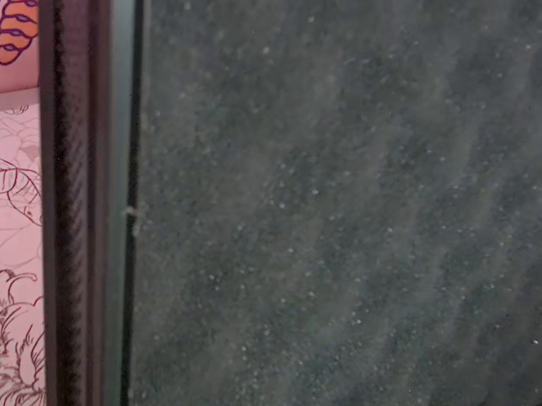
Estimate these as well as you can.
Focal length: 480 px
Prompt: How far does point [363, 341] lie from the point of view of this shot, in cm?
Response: Approx. 14.7 centimetres

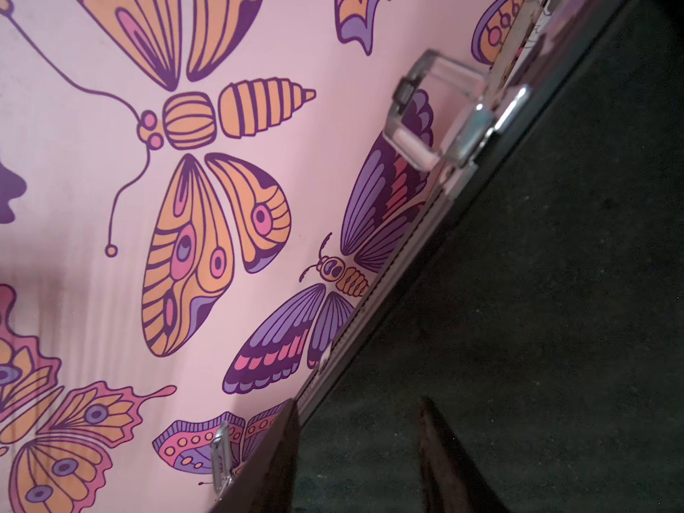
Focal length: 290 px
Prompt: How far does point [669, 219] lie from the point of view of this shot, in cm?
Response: Approx. 7.4 centimetres

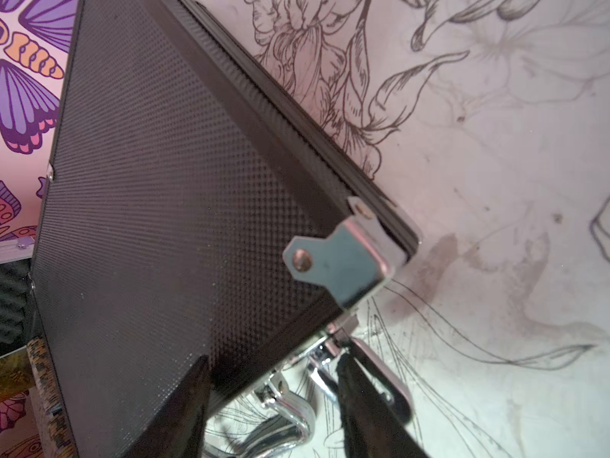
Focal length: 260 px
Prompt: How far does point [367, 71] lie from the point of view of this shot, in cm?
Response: Approx. 11.9 centimetres

